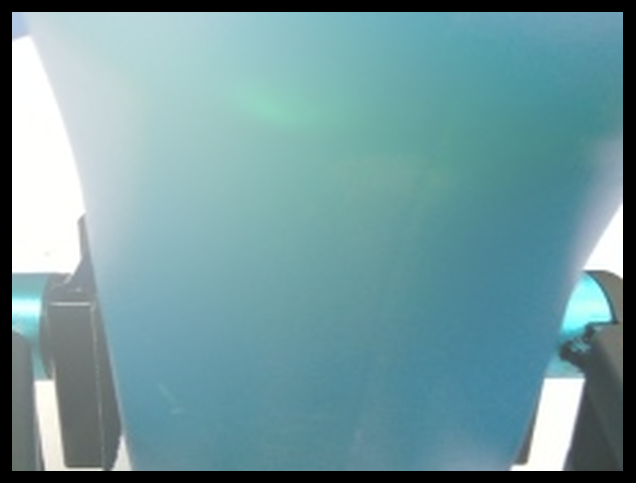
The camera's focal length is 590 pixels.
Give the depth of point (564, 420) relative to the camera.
0.20 m
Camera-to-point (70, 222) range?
0.24 m
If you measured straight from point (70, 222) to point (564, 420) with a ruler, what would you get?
0.20 m
